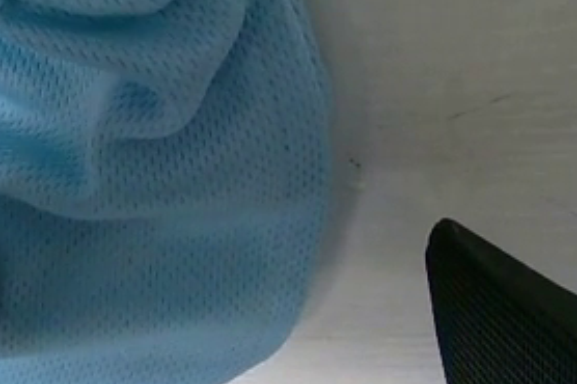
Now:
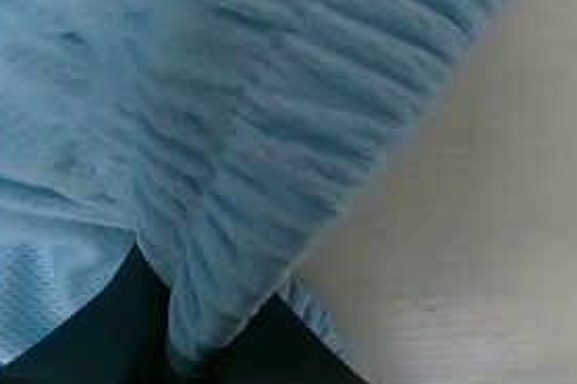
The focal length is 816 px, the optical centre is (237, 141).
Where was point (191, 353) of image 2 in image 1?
on the gripper
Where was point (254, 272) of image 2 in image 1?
on the gripper
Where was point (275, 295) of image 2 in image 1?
on the gripper
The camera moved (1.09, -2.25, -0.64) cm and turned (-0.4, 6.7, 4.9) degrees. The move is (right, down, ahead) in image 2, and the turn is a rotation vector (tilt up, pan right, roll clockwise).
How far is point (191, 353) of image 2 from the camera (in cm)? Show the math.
Same point in image 1: it moves with the camera, so can't triangulate
Estimated depth: about 8.5 cm
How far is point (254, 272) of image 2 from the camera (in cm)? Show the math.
Same point in image 1: it moves with the camera, so can't triangulate
Estimated depth: about 11.2 cm
